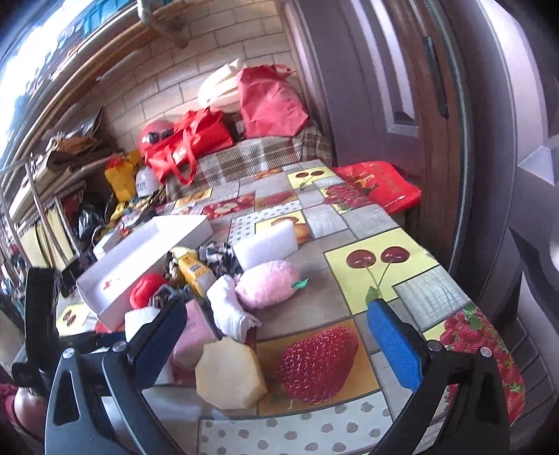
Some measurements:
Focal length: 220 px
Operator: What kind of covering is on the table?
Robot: The table has a patchwork-style covering printed with fruit pictures and dotted squares.
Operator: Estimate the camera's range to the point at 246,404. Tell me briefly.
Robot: 13.7 centimeters or so.
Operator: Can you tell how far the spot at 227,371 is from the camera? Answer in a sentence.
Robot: It's about 15.8 centimeters away.
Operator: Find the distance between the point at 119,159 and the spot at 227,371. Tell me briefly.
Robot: Just about 120.8 centimeters.
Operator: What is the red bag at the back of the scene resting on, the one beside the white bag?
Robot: It is resting on a checked cloth surface.
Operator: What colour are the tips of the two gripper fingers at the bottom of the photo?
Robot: The tips of the gripper fingers are blue.
